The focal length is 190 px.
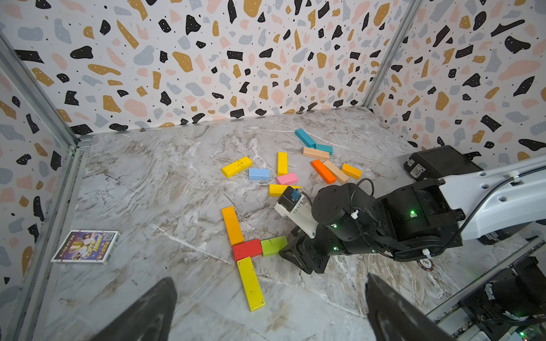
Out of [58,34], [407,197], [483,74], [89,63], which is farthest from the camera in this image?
[483,74]

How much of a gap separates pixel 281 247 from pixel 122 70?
2.008 feet

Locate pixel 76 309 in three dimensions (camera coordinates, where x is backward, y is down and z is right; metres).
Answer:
(-0.324, 0.210, -0.329)

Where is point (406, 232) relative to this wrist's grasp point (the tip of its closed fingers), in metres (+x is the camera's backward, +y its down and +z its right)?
(-0.152, 0.016, 0.176)

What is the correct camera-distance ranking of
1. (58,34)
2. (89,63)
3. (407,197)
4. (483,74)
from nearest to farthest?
(407,197), (58,34), (89,63), (483,74)

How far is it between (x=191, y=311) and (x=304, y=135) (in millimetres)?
569

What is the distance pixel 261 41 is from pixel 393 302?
708mm

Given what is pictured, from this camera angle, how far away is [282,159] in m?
0.597

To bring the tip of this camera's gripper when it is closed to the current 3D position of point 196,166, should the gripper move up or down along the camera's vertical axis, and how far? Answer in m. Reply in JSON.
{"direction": "up", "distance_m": 0.080}

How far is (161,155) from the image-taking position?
22.28 inches

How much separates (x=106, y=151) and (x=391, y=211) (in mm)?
709

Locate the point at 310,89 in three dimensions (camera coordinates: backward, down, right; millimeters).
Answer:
(-798, -343, 169)

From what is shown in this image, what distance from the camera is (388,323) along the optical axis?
0.075m

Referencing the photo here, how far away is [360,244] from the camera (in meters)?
0.266

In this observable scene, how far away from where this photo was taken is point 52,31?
0.432 metres

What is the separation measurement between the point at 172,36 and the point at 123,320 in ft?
2.114

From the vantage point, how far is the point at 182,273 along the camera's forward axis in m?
0.378

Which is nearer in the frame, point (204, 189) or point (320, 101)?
point (204, 189)

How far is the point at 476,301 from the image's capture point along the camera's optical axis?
15.87 inches

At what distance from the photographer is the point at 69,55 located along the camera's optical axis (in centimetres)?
46.6

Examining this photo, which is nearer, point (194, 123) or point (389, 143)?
point (194, 123)

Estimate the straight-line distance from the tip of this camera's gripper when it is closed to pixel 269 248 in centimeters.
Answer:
33.7

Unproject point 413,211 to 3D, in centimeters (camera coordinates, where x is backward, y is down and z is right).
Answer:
(-24.7, 4.1, 18.5)

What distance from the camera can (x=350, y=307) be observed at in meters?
0.378

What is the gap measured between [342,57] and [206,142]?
2.040 feet

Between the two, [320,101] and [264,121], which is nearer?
[264,121]

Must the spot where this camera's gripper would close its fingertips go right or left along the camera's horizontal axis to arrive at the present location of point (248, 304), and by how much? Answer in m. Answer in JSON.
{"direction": "left", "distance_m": 0.039}
